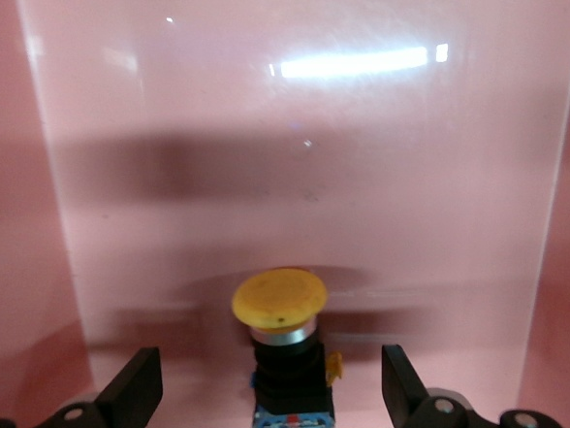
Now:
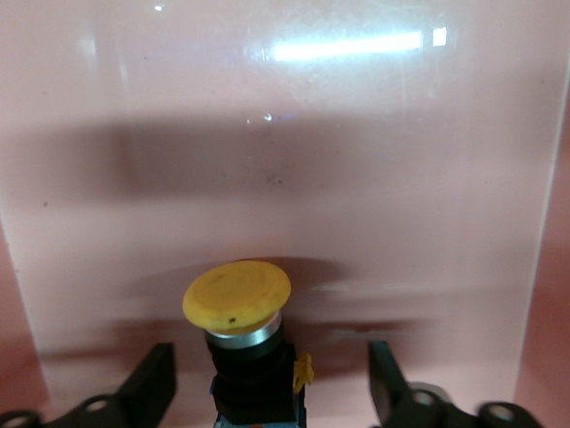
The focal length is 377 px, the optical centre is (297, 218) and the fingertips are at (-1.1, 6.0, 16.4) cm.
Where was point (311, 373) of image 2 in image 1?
[341, 369]
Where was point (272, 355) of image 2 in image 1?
[309, 352]
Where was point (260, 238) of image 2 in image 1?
[296, 248]
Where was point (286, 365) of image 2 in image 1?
[320, 362]
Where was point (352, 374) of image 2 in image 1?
[374, 371]
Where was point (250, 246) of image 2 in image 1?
[287, 256]
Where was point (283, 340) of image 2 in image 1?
[317, 340]
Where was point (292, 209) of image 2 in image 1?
[325, 222]
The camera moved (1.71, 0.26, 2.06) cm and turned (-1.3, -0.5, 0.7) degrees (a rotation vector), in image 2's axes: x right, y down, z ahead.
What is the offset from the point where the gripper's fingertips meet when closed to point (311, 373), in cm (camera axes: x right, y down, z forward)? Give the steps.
In image 1: (341, 369)
Lens distortion: small
Without the rotation = (341, 369) rotated by (1.3, 0.5, -0.7) degrees = (346, 359)
Parallax in x = 346 - 311 = 35 px
Pixels from centre = 346 - 297 = 49 px
Depth = (focal length · move right - pixels from centre · move ahead) / parallax = (377 · 1.71 - 49 · 2.06) / 35 = (644.67 - 100.94) / 35 = 543.73 / 35 = 15.5 cm
Right of the camera = (x - centre x) · depth / focal length = (311 - 297) · 15.5 / 377 = 0.6 cm
Down from the camera = (y - centre y) · depth / focal length = (373 - 218) · 15.5 / 377 = 6.4 cm
From the fingertips = (right, down, depth) - fingertips = (0.6, 6.4, 15.5) - (-1.1, 6.0, 16.4) = (1.7, 0.4, -0.9) cm
Would closing now pinch that exact spot? yes
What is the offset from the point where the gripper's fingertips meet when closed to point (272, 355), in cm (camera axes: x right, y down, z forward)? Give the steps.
In image 1: (309, 352)
Lens distortion: small
Without the rotation = (309, 352) rotated by (1.3, 0.5, -0.7) degrees = (314, 342)
Parallax in x = 314 - 272 = 42 px
Pixels from centre = 314 - 297 = 17 px
Depth = (focal length · move right - pixels from centre · move ahead) / parallax = (377 · 1.71 - 17 · 2.06) / 42 = (644.67 - 35.02) / 42 = 609.65 / 42 = 14.5 cm
Right of the camera = (x - centre x) · depth / focal length = (272 - 297) · 14.5 / 377 = -1.0 cm
Down from the camera = (y - centre y) · depth / focal length = (355 - 218) · 14.5 / 377 = 5.3 cm
From the fingertips = (right, down, depth) - fingertips = (-1.0, 5.3, 14.5) - (-1.1, 6.0, 16.4) = (0.1, -0.7, -1.9) cm
Would closing now pinch that exact spot? yes
